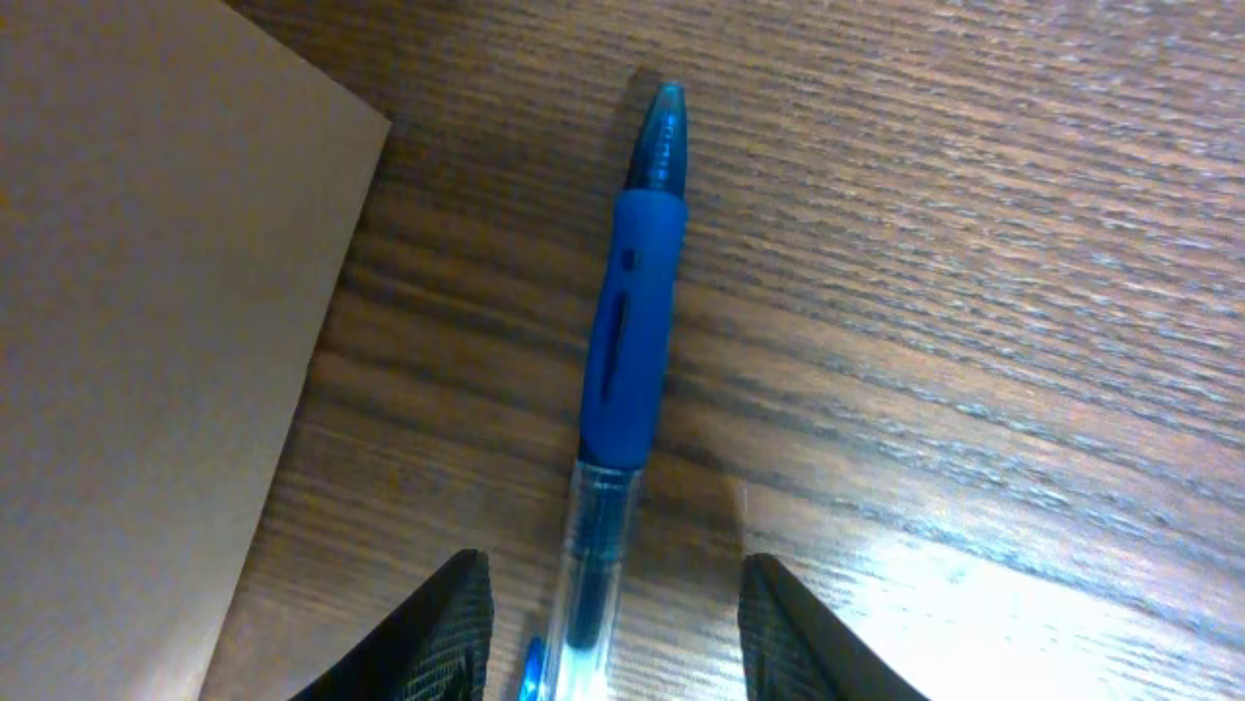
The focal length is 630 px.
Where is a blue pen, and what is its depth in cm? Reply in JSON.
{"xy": [565, 674], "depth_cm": 10.1}
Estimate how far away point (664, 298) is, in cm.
9.4
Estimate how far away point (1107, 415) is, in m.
0.095
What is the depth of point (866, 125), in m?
0.097
